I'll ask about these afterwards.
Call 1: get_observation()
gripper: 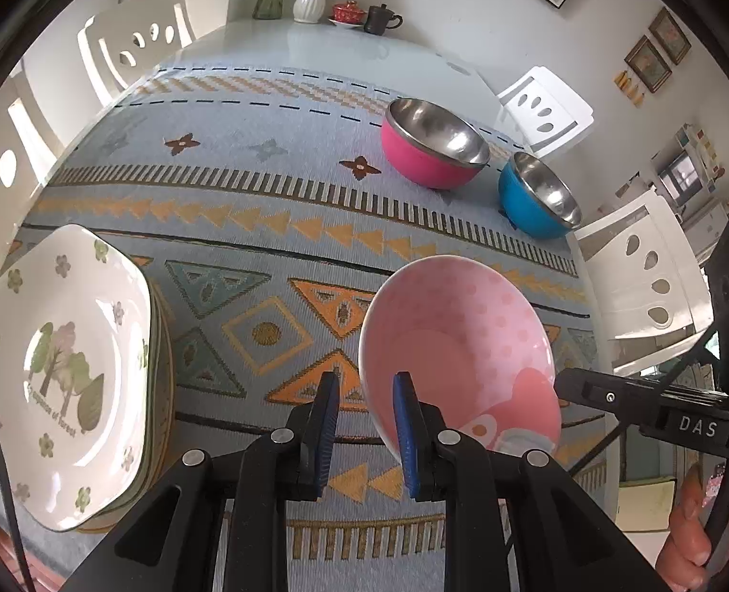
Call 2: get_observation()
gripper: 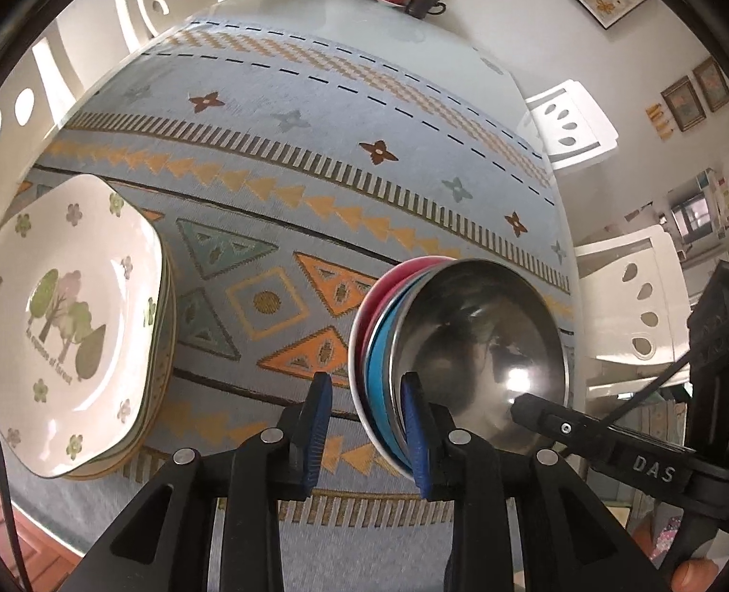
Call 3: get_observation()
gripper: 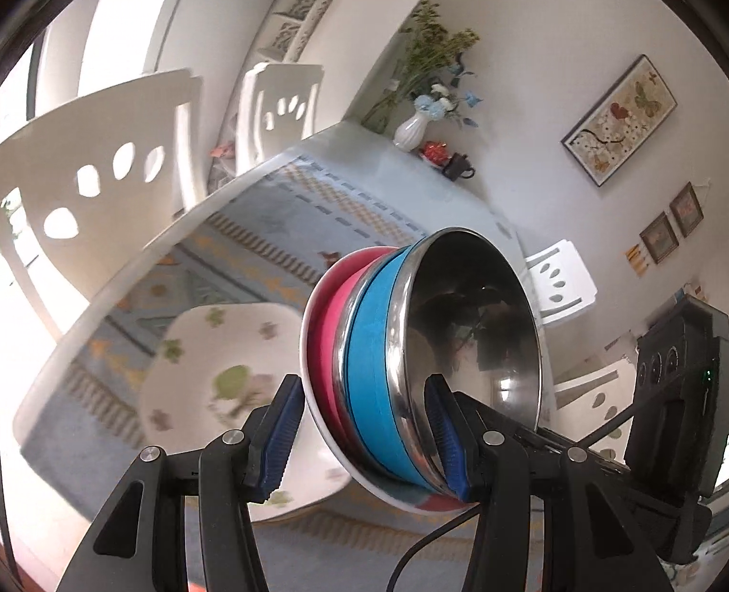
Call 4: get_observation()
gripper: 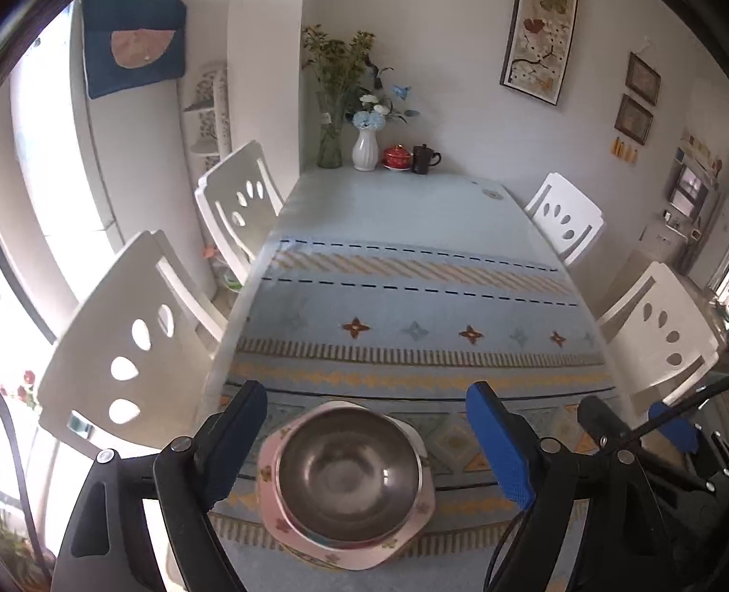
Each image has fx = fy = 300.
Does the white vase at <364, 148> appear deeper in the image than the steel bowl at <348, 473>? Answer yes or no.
yes
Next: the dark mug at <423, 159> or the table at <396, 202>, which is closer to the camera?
the table
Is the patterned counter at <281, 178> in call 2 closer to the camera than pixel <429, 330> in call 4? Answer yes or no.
yes
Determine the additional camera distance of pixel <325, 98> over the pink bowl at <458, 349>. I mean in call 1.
approx. 152 mm
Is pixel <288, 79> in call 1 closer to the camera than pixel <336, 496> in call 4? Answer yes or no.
no
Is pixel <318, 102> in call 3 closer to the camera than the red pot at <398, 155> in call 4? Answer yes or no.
yes
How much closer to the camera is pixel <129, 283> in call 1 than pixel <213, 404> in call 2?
39 mm
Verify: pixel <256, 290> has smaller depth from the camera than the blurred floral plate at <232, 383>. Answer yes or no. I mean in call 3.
no
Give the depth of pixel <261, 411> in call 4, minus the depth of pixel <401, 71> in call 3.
-659 mm
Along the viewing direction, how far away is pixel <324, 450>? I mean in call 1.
approx. 78 mm
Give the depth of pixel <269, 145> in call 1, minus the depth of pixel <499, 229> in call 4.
-508 mm
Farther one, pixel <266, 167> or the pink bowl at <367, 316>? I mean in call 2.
pixel <266, 167>
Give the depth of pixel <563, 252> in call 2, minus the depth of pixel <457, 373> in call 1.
187 mm
